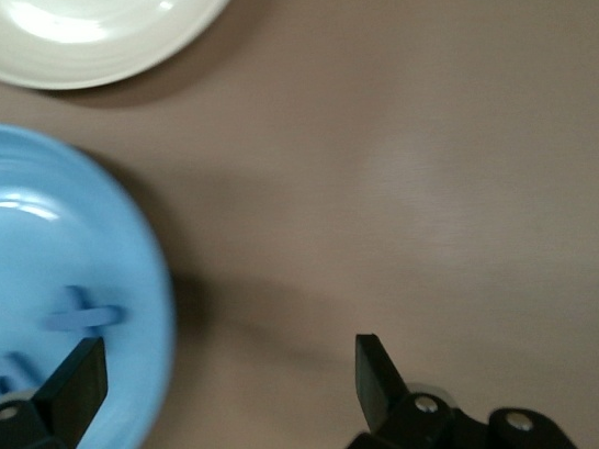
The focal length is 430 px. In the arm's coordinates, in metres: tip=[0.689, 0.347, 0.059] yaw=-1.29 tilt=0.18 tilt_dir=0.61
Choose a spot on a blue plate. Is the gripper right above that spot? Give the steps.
Blue plate: at (33, 256)
Spot straight below the gripper: (244, 306)
Offset right in the picture ≈ -0.113 m
Offset up in the picture ≈ 0.028 m
Picture right, in the arm's axes = (cos(yaw), sin(yaw)) = (cos(-1.29), sin(-1.29)) = (0.277, -0.961)
Picture up, in the arm's axes = (-sin(yaw), cos(yaw)) = (0.961, 0.277)
Move = offset right · picture right + offset up · picture up = -0.113 · (0.277, -0.961) + 0.028 · (0.961, 0.277) = (-0.004, 0.116) m
New position = tip + move = (0.689, 0.347) + (-0.004, 0.116) = (0.685, 0.463) m
Length of the move = √((-0.004)² + 0.116²) = 0.116 m
Lined up (within 0.02 m)? 0.116 ≥ 0.02, so no
